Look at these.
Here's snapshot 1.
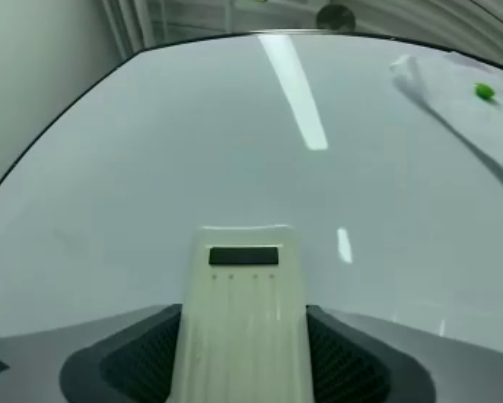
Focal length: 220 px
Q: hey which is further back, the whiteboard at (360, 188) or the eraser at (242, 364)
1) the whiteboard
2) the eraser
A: 1
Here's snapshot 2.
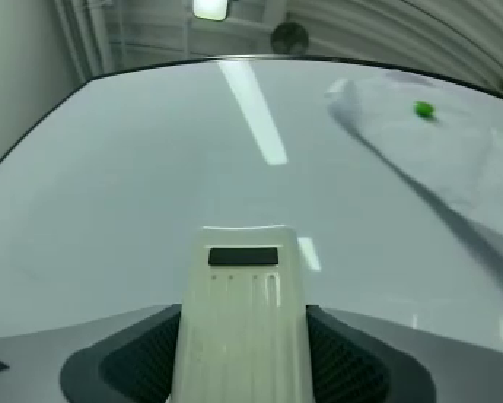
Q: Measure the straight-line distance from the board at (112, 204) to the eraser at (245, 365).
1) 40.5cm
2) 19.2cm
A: 2
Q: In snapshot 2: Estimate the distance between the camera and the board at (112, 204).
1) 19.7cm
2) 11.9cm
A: 1
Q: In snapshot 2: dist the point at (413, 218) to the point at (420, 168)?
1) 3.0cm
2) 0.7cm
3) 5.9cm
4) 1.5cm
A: 3
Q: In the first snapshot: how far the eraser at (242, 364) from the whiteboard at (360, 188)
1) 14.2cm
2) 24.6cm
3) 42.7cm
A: 1
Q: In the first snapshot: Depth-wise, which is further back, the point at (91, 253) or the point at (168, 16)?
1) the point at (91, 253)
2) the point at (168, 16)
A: 2
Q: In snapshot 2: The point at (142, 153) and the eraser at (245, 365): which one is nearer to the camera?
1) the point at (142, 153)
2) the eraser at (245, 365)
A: 2
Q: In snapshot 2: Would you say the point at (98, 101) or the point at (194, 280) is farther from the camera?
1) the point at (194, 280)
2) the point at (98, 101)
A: 2
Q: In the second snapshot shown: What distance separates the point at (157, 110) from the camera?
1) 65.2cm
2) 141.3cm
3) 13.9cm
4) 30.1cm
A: 4
